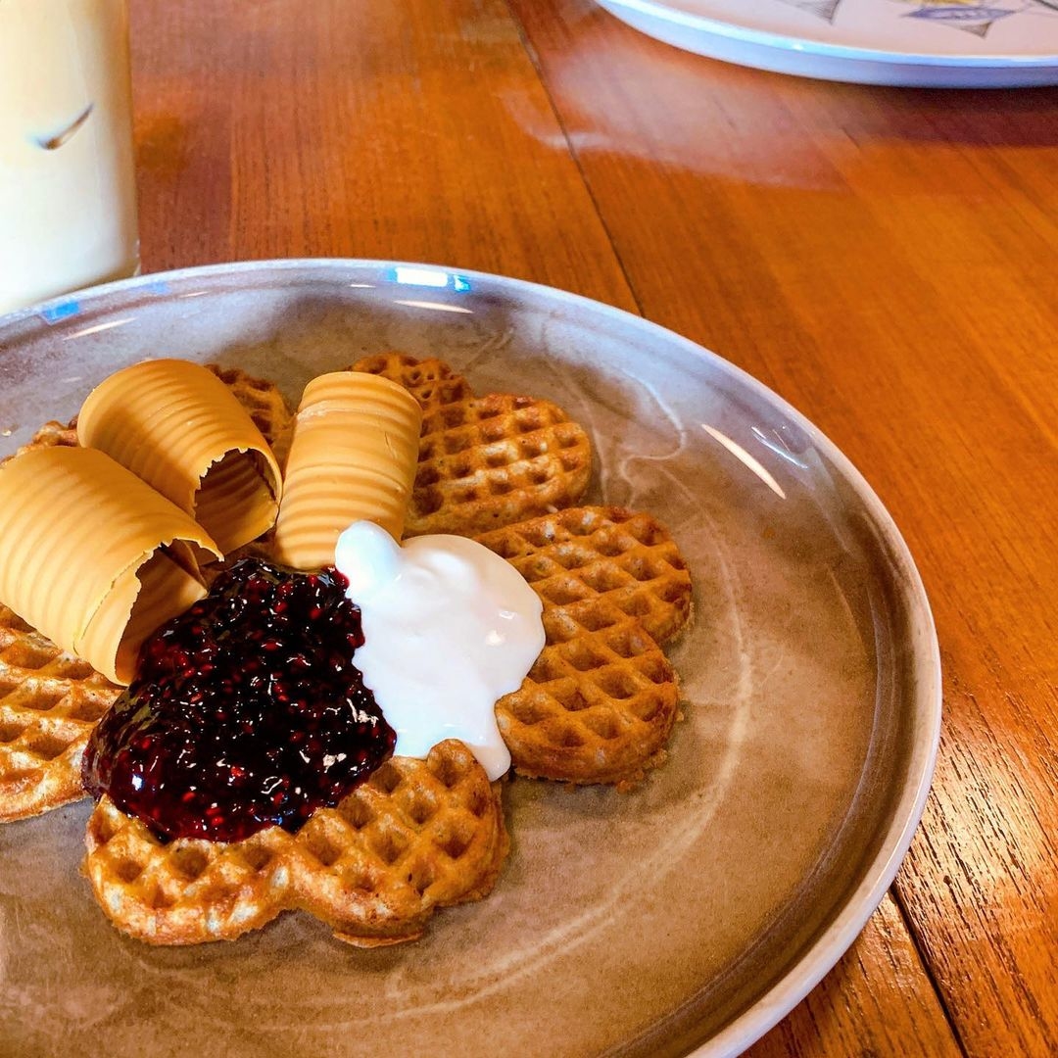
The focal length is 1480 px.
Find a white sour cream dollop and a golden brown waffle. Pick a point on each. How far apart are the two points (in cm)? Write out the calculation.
White sour cream dollop: pixel (440, 636), depth ≈ 31.0 cm
Golden brown waffle: pixel (316, 864), depth ≈ 28.6 cm
Offset in the image plane ≈ 4.8 cm
Depth offset = 31.0 − 28.6 = 2.4 cm
Total distance = √(offset in the image plane² + depth offset²) = √(4.8² + 2.4²) = 5.4 cm
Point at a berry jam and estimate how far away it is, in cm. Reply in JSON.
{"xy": [242, 711], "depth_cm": 29.0}
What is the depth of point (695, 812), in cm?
30.0
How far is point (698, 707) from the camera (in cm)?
32.1
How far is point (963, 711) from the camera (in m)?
0.334
